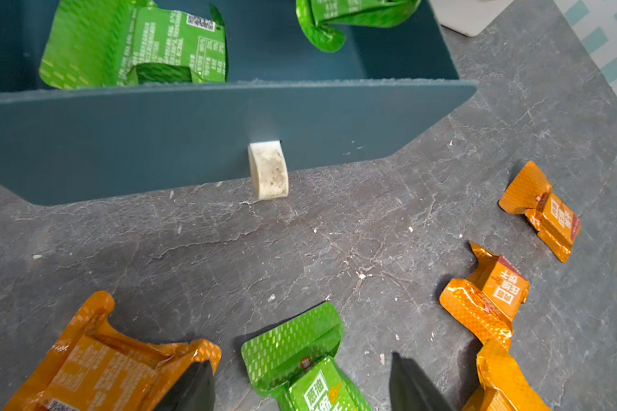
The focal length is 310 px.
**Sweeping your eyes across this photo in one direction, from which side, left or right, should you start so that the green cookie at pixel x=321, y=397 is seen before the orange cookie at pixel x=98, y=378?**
Right.

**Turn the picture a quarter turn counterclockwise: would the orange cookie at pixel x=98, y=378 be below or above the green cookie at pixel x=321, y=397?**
Below.

